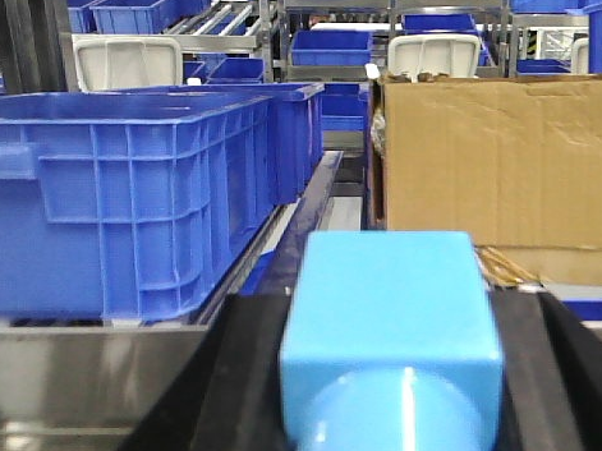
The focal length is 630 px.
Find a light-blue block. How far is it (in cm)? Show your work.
Location: (391, 359)
Endpoints: (281, 362), (502, 362)
Span in pixels = 502 − 281 = 221 px
True span ≈ 3.0 cm
Depth = focal length × true span / span in pixels = 630 × 3.0 / 221 = 8.6 cm
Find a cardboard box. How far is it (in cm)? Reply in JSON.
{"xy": [587, 175], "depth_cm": 55.1}
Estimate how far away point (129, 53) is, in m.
2.469
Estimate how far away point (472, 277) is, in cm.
10.2
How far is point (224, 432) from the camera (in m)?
0.078
